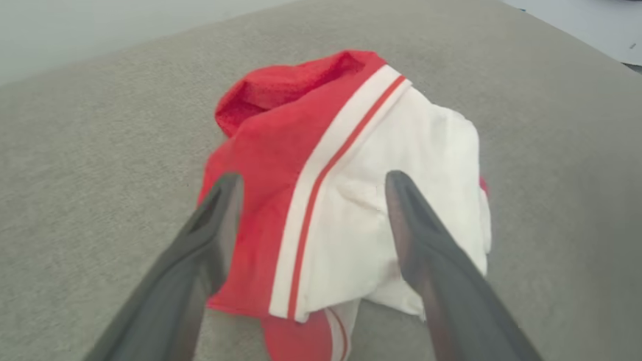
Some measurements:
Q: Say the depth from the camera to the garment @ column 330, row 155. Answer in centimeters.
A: Depth: 18 cm.
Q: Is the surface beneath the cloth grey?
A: Yes, it is
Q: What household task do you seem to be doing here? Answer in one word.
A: Folding
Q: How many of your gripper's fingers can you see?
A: Two
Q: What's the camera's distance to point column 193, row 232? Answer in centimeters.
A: Its depth is about 8 cm.
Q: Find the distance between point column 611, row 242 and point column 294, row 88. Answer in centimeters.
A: 27 cm
